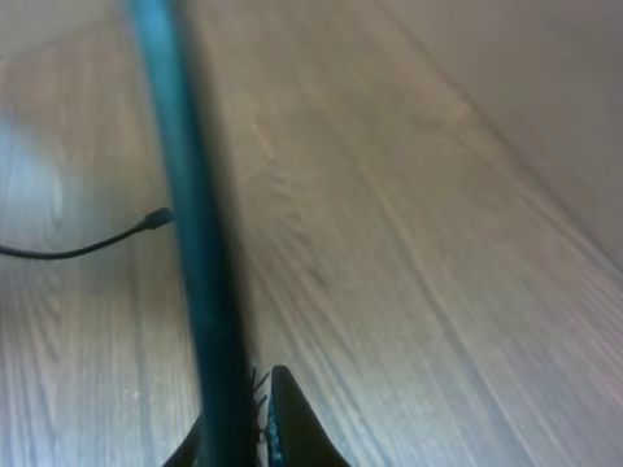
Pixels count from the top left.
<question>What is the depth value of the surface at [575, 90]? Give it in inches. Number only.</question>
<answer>16.0</answer>
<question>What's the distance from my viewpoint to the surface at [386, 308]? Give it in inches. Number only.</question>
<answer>16.3</answer>
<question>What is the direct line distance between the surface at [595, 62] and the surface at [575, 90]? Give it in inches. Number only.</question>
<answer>1.2</answer>
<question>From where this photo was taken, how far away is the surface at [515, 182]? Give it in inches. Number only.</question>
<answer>19.2</answer>
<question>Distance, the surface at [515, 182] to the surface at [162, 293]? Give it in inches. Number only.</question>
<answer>15.9</answer>
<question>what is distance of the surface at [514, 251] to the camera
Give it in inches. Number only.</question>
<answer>17.3</answer>
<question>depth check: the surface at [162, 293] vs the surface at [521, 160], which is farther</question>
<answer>surface at [521, 160]</answer>
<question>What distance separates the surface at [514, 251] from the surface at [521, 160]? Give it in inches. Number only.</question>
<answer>4.9</answer>
